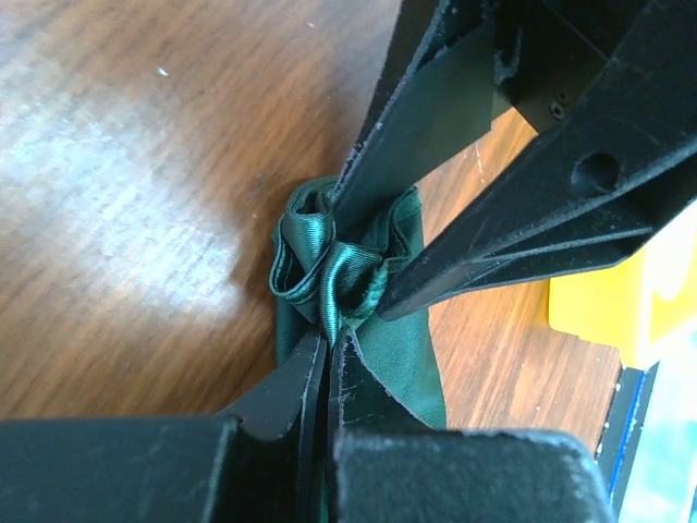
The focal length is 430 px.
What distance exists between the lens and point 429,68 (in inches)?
4.28

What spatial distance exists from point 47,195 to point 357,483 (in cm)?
10.8

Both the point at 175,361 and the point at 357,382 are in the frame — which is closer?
the point at 357,382

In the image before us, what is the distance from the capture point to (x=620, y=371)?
441 millimetres

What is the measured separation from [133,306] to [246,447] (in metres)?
0.092

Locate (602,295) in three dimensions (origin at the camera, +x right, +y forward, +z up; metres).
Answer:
(0.156, 0.266, -0.019)

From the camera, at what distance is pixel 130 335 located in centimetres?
11.7

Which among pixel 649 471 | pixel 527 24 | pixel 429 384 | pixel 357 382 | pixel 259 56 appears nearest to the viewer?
pixel 357 382

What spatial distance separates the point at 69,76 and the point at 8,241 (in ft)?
0.139

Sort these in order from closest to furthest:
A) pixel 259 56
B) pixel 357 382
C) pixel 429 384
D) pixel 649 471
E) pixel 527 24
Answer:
pixel 357 382, pixel 527 24, pixel 259 56, pixel 429 384, pixel 649 471

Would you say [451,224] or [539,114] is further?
[539,114]

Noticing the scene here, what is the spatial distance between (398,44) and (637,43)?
6.0cm

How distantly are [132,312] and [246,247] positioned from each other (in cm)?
3.9

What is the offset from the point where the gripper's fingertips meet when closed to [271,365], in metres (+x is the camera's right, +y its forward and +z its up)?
(-0.021, 0.001, -0.011)

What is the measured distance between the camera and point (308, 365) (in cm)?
10.3

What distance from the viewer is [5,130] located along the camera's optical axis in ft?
0.313

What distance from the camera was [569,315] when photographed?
0.286m

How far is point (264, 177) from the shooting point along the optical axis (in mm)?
141

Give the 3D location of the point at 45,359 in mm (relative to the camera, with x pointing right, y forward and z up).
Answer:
(-77, 104, -23)

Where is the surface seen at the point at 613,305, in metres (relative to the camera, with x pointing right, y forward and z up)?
(0.160, 0.261, -0.025)

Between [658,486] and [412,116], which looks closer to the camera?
[412,116]

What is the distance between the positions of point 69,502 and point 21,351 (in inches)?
3.68

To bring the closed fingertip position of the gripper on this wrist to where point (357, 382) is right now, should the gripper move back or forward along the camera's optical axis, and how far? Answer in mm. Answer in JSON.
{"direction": "back", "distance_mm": 55}

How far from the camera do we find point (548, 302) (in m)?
0.301

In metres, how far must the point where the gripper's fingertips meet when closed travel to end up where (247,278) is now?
0.035

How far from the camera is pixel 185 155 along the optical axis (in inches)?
4.84

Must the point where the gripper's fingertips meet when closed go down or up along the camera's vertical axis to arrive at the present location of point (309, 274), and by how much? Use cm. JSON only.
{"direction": "up", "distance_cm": 2.2}
